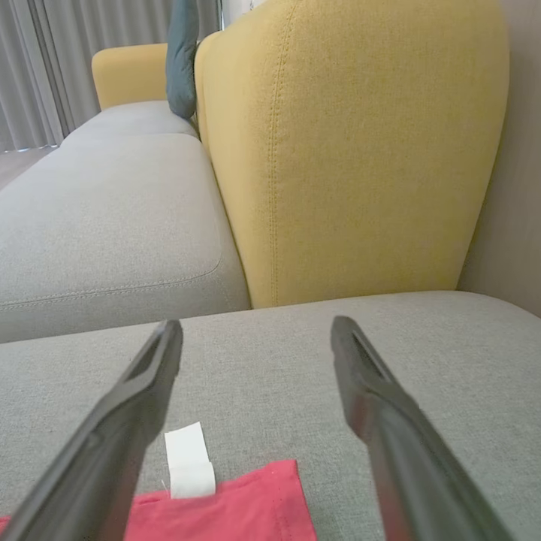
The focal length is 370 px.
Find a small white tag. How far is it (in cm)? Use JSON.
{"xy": [188, 464], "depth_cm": 23.3}
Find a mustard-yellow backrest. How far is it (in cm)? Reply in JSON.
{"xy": [352, 87], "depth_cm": 37.3}
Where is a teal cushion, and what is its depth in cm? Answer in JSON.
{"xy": [182, 31], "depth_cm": 147.1}
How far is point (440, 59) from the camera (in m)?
0.371
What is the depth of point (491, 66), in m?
0.382
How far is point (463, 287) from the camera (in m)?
0.556
